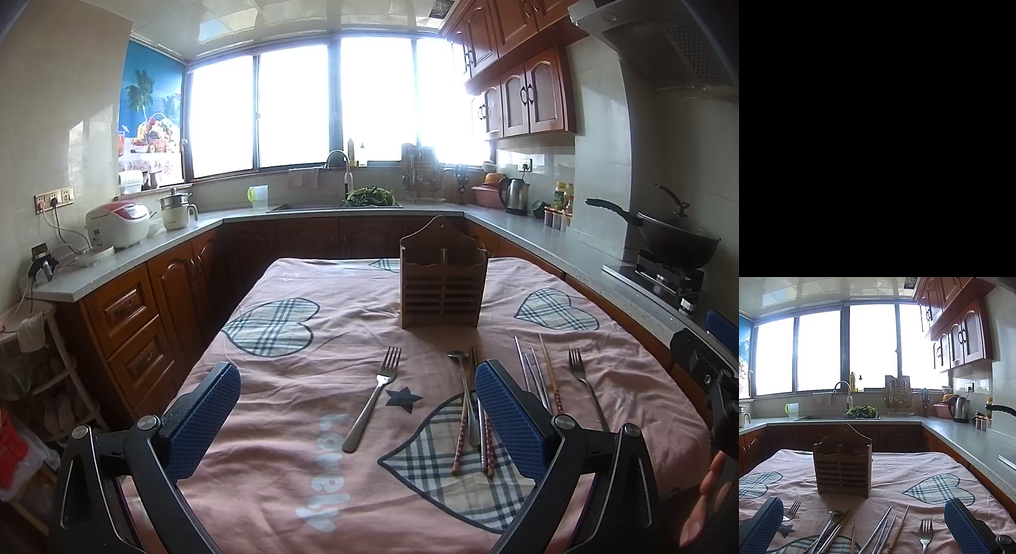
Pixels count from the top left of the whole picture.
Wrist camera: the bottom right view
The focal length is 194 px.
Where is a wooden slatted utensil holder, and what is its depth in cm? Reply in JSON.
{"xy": [843, 470], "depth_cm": 48.7}
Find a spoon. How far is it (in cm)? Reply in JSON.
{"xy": [811, 552], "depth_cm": 29.0}
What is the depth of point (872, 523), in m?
0.379
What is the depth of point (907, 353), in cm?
212.5
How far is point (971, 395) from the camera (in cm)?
162.7
